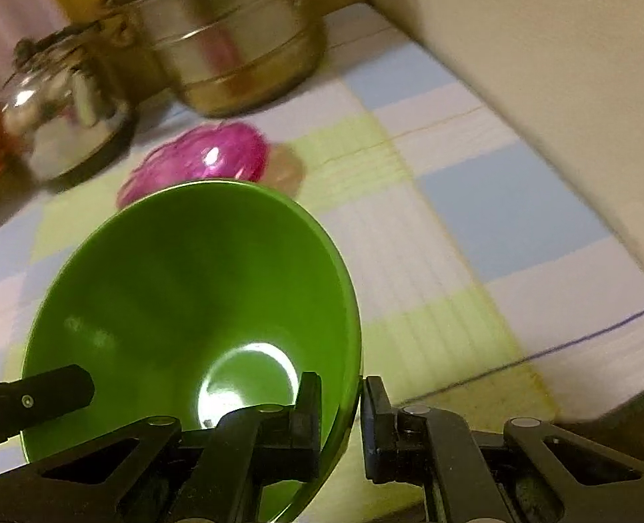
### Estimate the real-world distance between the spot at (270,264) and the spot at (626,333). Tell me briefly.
The distance is about 27.1 cm.

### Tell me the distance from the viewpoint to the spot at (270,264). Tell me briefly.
Somewhere near 18.9 cm.

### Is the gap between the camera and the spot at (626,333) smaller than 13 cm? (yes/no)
no

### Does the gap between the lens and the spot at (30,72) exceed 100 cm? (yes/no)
no

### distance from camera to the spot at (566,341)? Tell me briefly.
32.4 cm, roughly.

